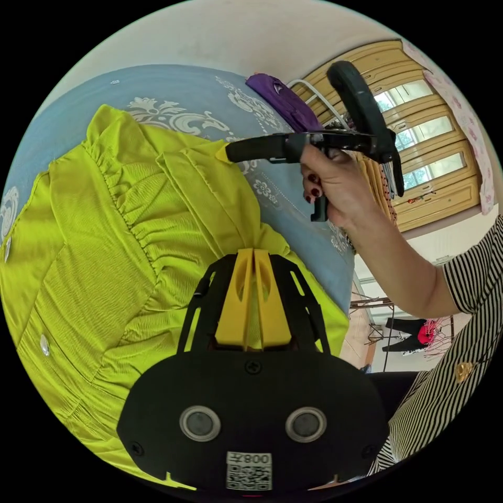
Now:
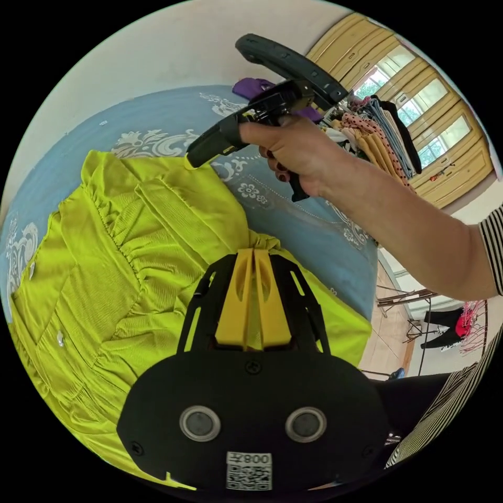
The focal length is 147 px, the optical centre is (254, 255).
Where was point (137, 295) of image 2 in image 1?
[151, 288]
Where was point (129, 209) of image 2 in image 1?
[147, 183]
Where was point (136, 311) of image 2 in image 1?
[152, 307]
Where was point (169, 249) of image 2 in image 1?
[191, 237]
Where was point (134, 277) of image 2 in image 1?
[148, 266]
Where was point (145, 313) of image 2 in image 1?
[164, 310]
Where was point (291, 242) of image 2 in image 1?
[292, 242]
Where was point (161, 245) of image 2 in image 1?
[184, 231]
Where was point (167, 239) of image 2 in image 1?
[192, 225]
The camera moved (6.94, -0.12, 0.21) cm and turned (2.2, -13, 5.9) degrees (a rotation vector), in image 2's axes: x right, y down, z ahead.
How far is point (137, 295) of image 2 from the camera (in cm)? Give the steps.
Same point in image 1: (151, 288)
Lens distortion: too large to triangulate
Depth by eye ≈ 13.2 cm
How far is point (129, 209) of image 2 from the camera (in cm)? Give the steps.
Same point in image 1: (147, 183)
Lens distortion: too large to triangulate
Depth by eye ≈ 13.9 cm
